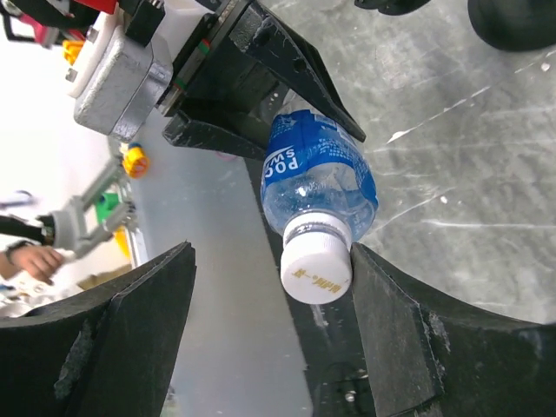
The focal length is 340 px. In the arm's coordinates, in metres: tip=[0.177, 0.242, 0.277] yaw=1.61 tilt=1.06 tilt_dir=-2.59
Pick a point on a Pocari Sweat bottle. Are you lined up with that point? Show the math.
Pocari Sweat bottle: at (319, 188)
Spot straight below the gripper: (454, 222)
Offset right in the image ≈ 0.006 m, after correcting for the viewing angle (in raw pixels, the point is left of the landing spot)
Offset up in the image ≈ 0.027 m
Image right, in the arm's axes = (cos(yaw), sin(yaw)) = (cos(1.61), sin(1.61)) = (-0.039, 0.999)
Image up, in the arm's axes = (-sin(yaw), cos(yaw)) = (-0.999, -0.039)
Move = offset right × image right + offset up × image up = 0.006 × (-0.039, 0.999) + 0.027 × (-0.999, -0.039) = (-0.027, 0.005) m
New position = tip + move = (0.177, 0.242) + (-0.027, 0.005) = (0.150, 0.247) m
Length of the move = √((-0.027)² + 0.005²) = 0.027 m
Lined up (within 0.02 m)? 0.027 ≥ 0.02, so no
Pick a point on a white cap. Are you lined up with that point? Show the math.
White cap: at (315, 271)
Spot straight below the gripper: (454, 222)
Offset right in the image ≈ 0.022 m, after correcting for the viewing angle (in raw pixels, the point is left of the landing spot)
Offset up in the image ≈ -0.008 m
Image right, in the arm's axes = (cos(yaw), sin(yaw)) = (cos(1.61), sin(1.61)) = (-0.039, 0.999)
Image up, in the arm's axes = (-sin(yaw), cos(yaw)) = (-0.999, -0.039)
Move = offset right × image right + offset up × image up = 0.022 × (-0.039, 0.999) + (-0.008) × (-0.999, -0.039) = (0.007, 0.022) m
New position = tip + move = (0.177, 0.242) + (0.007, 0.022) = (0.184, 0.264) m
Length of the move = √(0.007² + 0.022²) = 0.023 m
Lined up (within 0.02 m)? 0.023 ≥ 0.02, so no
